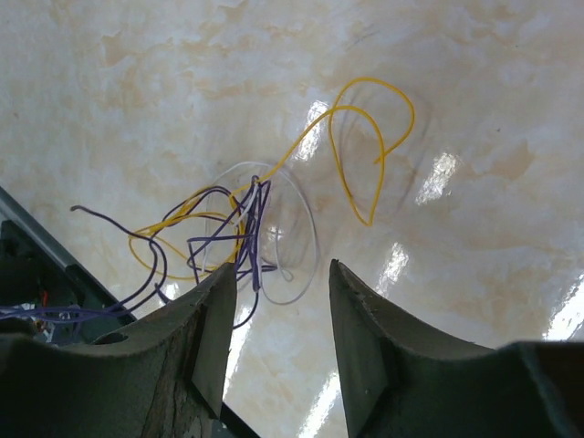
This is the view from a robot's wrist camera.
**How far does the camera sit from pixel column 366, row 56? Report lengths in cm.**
Roughly 21.5 cm

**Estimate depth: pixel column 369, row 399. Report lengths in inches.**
Roughly 3.1 in

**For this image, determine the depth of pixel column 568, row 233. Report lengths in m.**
Roughly 0.175 m

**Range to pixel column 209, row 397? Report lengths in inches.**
Roughly 3.7 in

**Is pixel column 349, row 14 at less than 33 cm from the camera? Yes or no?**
Yes

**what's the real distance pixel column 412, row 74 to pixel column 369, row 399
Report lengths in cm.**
Roughly 18.3 cm

